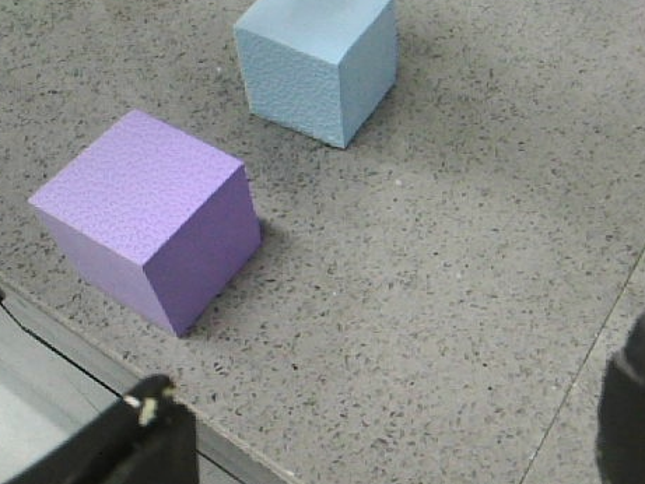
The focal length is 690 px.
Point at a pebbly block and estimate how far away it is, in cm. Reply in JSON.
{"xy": [316, 44], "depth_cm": 32.7}
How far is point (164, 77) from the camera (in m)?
0.398
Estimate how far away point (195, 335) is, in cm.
30.3
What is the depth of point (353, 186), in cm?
35.2
